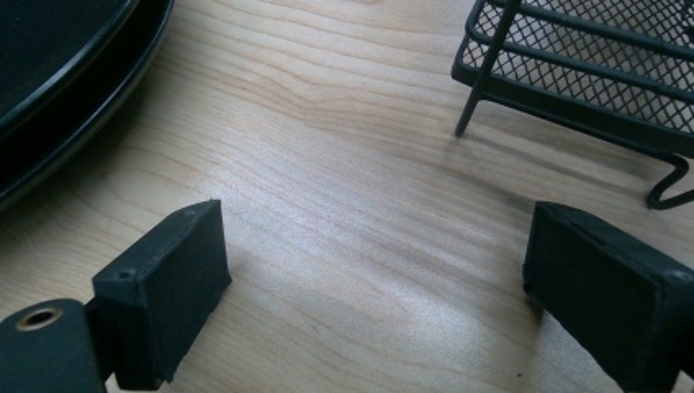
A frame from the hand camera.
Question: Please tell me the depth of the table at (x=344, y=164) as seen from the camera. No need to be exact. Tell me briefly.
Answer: The depth is 5 in.

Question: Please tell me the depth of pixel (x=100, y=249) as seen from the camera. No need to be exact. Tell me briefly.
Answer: The depth is 4 in.

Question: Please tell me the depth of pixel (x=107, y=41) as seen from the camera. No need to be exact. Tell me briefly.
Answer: The depth is 4 in.

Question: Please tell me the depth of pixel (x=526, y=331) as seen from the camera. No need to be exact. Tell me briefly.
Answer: The depth is 4 in.

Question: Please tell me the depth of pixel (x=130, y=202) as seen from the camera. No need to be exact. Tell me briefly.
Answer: The depth is 4 in.

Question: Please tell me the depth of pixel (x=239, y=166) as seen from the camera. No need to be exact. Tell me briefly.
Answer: The depth is 5 in.

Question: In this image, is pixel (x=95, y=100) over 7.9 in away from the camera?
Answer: no

